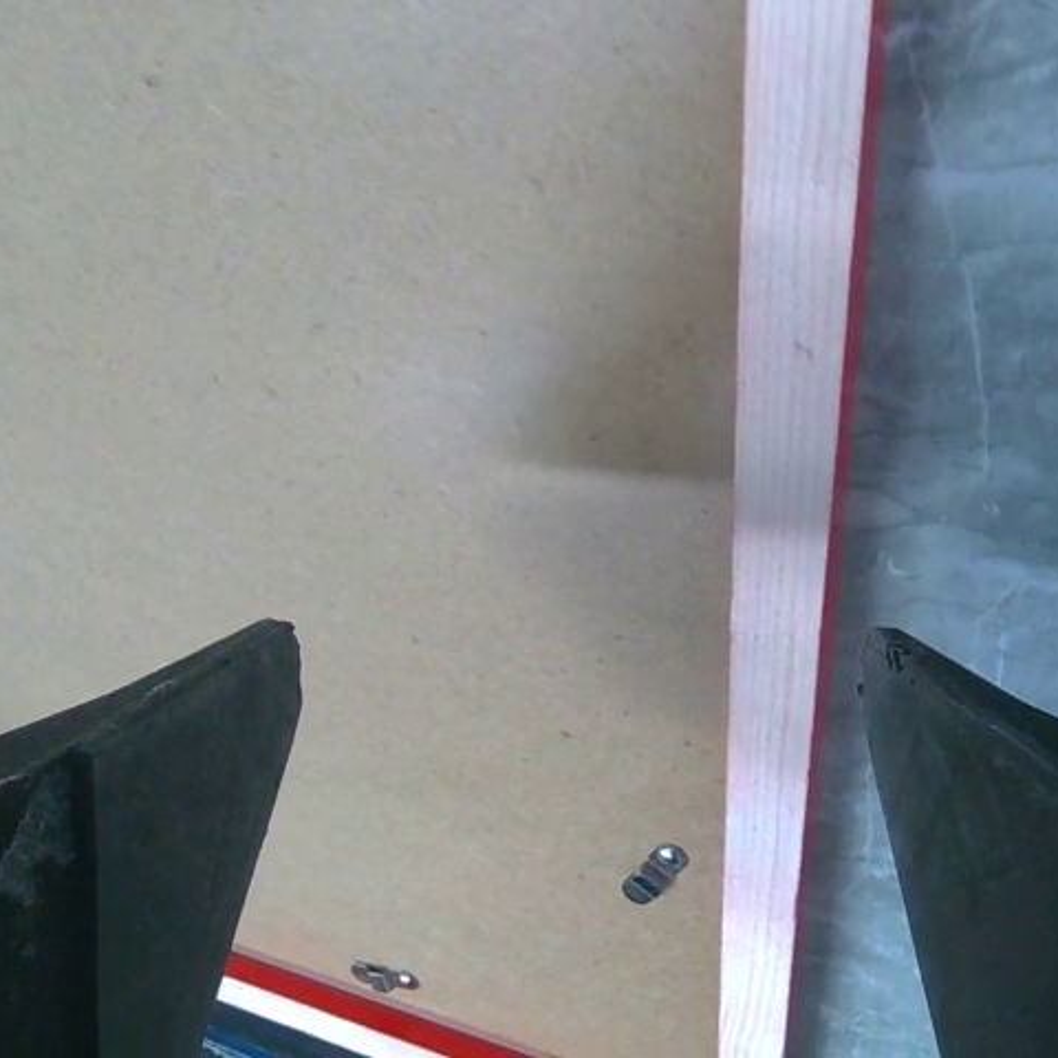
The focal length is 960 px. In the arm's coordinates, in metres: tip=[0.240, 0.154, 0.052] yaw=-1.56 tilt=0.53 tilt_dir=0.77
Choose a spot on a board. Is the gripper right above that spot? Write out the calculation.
Board: at (201, 307)
Where the gripper would land: (669, 522)
Gap right in the picture: about -0.105 m
Gap up in the picture: about 0.032 m
Picture right, in the arm's axes = (cos(yaw), sin(yaw)) = (cos(-1.56), sin(-1.56)) = (0.011, -1.000)
Picture up, in the arm's axes = (-sin(yaw), cos(yaw)) = (1.000, 0.011)
Move = gap right * picture right + gap up * picture up = -0.105 * (0.011, -1.000) + 0.032 * (1.000, 0.011) = (0.031, 0.105) m
Goal = tip + move = (0.240, 0.154) + (0.031, 0.105) = (0.271, 0.259) m
Length of the move = sqrt(0.031^2 + 0.105^2) = 0.109 m
Lined up (within 0.02 m)? 0.109 >= 0.02, so no
